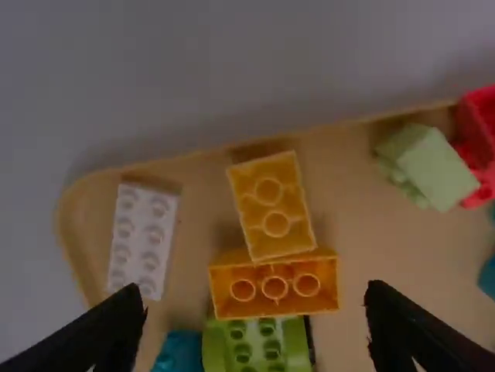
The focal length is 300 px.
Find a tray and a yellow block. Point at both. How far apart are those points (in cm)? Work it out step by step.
Tray: pixel (352, 218), depth: about 16.6 cm
Yellow block: pixel (272, 208), depth: about 14.1 cm
Difference in the image plane: about 4.6 cm
Depth difference = 16.6 - 14.1 = 2.5 cm
Total distance = sqrt(difference in the image plane^2 + depth difference^2) = sqrt(4.6^2 + 2.5^2) = 5.2 cm
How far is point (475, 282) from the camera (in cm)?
17.3
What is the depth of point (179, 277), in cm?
17.8
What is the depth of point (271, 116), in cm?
15.7
